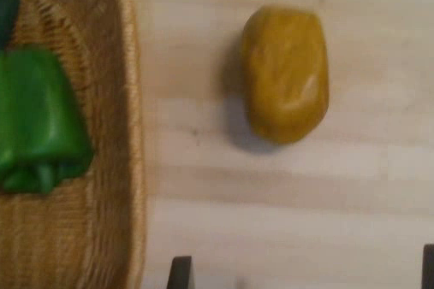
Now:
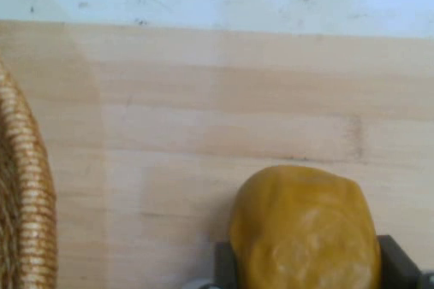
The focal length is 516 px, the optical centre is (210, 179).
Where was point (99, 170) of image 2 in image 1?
[148, 17]
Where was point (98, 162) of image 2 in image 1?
[147, 11]
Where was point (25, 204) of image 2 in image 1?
[122, 17]
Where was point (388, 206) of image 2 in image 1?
[338, 39]
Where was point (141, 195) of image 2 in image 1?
[176, 33]
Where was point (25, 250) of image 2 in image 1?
[124, 42]
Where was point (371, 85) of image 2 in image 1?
out of view
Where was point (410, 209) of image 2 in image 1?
[352, 40]
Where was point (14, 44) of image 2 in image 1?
out of view
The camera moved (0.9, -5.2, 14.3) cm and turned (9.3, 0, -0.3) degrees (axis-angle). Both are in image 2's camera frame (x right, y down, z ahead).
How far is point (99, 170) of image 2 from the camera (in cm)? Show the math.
Same point in image 1: (148, 17)
Lens distortion: small
With the camera's turn undone = (148, 17) rotated by (-9.3, 0, 0.3) degrees = (151, 105)
Disparity in y = 105 - 170 = -65 px
Pixels from centre = 105 - 179 = -74 px
Depth = (focal length * move down - pixels from centre * move ahead) / disparity = (516 * (-5.2) - (-74) * 14.3) / (-65) = (-2683.2 - (-1058.2)) / (-65) = -1625 / (-65) = 25.0 cm
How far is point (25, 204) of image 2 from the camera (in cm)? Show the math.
Same point in image 1: (122, 17)
Lens distortion: small
With the camera's turn undone = (122, 17) rotated by (-9.3, 0, 0.3) degrees = (126, 105)
Disparity in x = 126 - 25 = 101 px
Pixels from centre = 126 - 210 = -84 px
Depth = (focal length * move right - pixels from centre * move ahead) / disparity = (516 * 0.9 - (-84) * 14.3) / 101 = (464.4 - (-1201.2)) / 101 = 1665.6 / 101 = 16.5 cm
